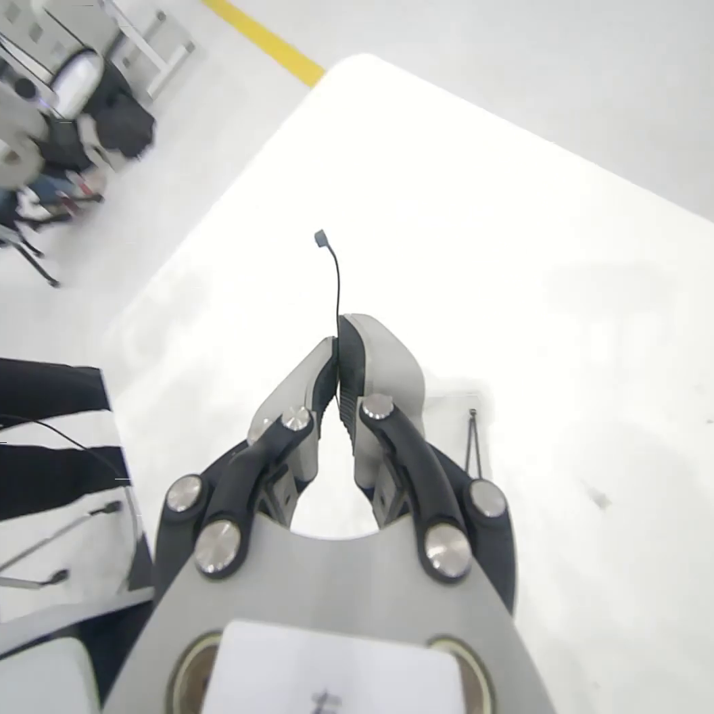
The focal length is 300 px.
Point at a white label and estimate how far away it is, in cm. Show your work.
Position in the image: (269, 668)
Opposite edges: (214, 667), (458, 667)
Size in pixels = 458 - 214 = 244 px
Real size ≈ 3.5 cm
Distance = focal length · real size / size in pixels = 300 · 3.5 / 244 = 4.3 cm
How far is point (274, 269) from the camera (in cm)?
37.1
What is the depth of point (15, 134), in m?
0.202
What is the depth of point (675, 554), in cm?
17.7
